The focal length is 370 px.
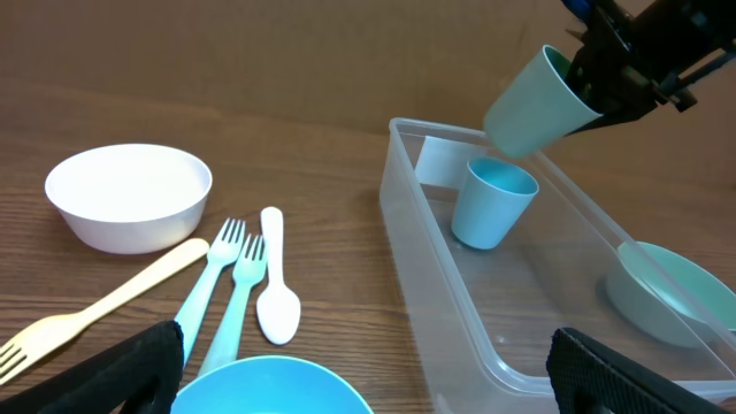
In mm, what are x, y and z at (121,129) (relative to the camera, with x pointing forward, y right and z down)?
(459, -307, -98)

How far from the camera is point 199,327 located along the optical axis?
26.7cm

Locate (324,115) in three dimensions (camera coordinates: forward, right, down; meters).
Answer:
(0.599, -0.071, -0.149)

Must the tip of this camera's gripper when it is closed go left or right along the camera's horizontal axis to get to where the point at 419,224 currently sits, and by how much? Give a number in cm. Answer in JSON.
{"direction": "right", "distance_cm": 4.0}

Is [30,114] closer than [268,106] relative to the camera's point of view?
Yes

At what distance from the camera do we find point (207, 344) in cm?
25.8

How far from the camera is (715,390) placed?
204mm

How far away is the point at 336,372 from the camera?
26.6cm

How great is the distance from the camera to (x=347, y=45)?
542mm

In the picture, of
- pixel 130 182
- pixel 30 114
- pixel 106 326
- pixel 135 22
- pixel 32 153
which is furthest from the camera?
pixel 135 22

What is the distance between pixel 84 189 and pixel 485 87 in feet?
1.83

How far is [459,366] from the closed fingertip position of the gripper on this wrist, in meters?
0.15

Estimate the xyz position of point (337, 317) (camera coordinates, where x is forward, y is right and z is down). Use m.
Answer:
(0.304, -0.026, 0.089)

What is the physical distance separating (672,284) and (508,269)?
0.15 m

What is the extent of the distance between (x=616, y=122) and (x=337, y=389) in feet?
1.00

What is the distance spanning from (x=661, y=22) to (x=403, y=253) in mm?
263

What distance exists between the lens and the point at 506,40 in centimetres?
57.1

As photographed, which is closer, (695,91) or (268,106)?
(268,106)

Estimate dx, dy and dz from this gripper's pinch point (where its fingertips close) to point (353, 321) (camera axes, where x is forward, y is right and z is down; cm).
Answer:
(20.9, -1.2, 5.8)

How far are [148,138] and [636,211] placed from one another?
74.6cm

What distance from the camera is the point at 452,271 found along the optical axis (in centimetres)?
24.0

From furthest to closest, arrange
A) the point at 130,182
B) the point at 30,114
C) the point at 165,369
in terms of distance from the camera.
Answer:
the point at 30,114
the point at 130,182
the point at 165,369

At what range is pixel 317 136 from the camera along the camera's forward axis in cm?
57.2

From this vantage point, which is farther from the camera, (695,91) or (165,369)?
(695,91)

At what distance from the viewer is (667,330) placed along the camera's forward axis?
0.904 feet

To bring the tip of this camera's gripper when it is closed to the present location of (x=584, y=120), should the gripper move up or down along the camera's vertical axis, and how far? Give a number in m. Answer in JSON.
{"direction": "up", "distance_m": 0.108}

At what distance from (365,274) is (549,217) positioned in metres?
0.21
